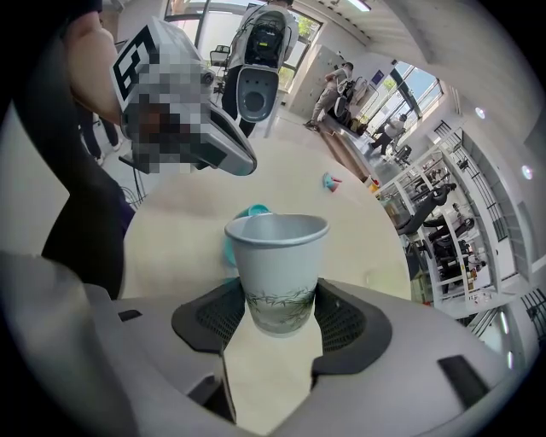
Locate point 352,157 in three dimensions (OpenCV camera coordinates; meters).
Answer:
(1.536, -1.263, 2.324)

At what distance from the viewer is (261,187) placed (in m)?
0.335

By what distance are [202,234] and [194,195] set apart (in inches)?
3.83

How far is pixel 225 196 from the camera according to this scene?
0.934ft

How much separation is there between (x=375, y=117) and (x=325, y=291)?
19.841 feet

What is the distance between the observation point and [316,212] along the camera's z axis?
368 mm

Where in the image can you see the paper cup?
(277, 261)

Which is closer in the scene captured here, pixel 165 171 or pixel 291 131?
pixel 165 171

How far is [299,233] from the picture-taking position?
4.22 inches

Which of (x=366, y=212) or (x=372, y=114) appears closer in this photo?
(x=366, y=212)

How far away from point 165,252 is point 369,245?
57.0 cm

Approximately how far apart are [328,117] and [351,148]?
5.482 feet

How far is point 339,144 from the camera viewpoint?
264.0 cm

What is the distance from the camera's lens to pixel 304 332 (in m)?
0.208

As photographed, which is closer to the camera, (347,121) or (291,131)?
(291,131)

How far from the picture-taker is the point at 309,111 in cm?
290.1

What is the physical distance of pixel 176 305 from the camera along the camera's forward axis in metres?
0.156

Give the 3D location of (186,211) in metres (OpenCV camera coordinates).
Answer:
(-0.192, -0.014, 0.235)
